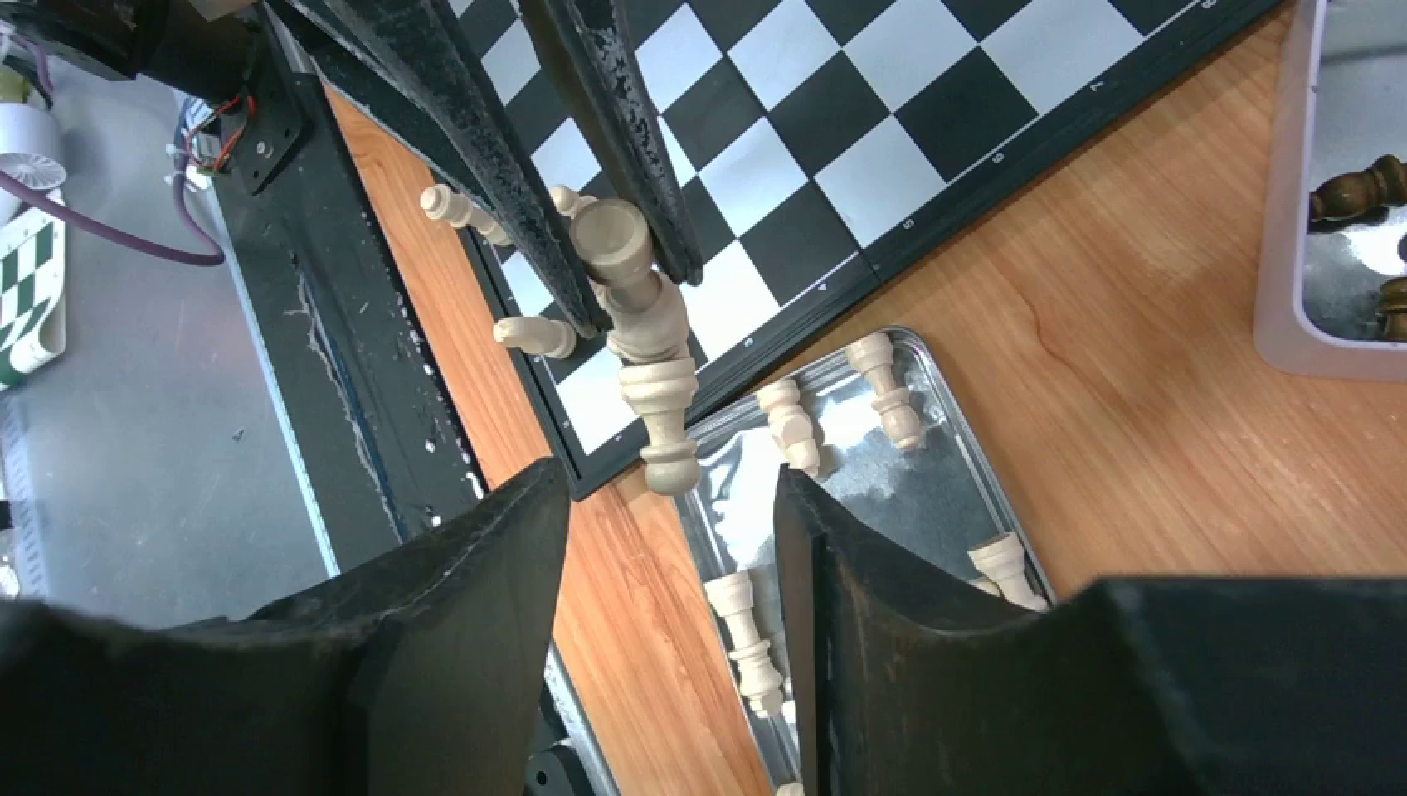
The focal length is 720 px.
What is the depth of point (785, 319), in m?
0.271
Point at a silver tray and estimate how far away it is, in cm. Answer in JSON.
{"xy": [925, 496], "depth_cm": 25.8}
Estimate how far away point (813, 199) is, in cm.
27.0
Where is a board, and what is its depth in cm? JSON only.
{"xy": [861, 116], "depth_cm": 26.3}
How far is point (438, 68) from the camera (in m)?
0.094
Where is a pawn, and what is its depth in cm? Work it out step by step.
Location: (871, 349)
Edge pixels: (863, 339), (917, 445)
Apparent size = sqrt((917 - 863)^2 + (445 - 339)^2) = 119 px
Real size: about 4.3 cm
Depth = focal length * real size / apparent size = 720 * 4.3 / 119 = 26.0 cm
